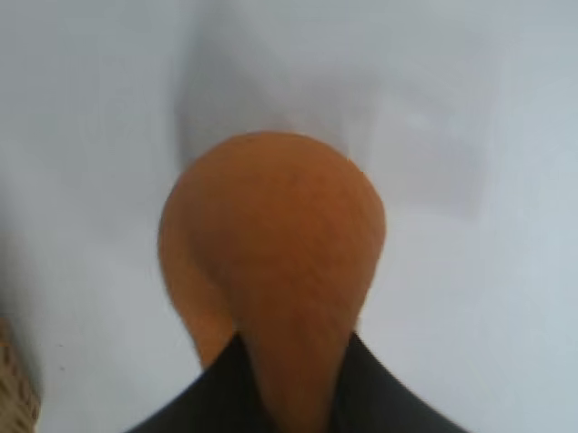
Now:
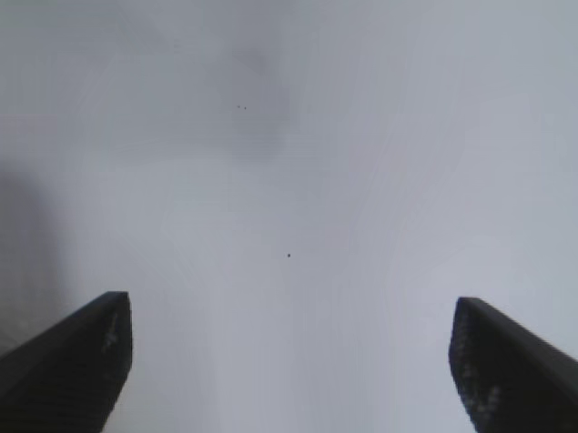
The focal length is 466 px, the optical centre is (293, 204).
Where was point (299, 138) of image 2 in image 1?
out of view
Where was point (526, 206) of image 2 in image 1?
out of view
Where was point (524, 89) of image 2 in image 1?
out of view
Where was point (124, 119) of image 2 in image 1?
out of view
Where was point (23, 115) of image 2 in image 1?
out of view
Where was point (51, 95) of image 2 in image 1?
out of view
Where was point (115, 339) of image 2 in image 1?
on the gripper
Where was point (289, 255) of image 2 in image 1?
out of view
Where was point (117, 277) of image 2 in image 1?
out of view
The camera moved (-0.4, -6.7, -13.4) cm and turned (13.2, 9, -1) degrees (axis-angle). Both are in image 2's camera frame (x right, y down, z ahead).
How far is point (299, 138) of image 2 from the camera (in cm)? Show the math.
Same point in image 1: out of view, so can't triangulate
Depth by eye ≈ 27.1 cm
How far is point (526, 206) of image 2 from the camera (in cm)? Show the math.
Same point in image 1: out of view, so can't triangulate
Depth by eye ≈ 27.3 cm
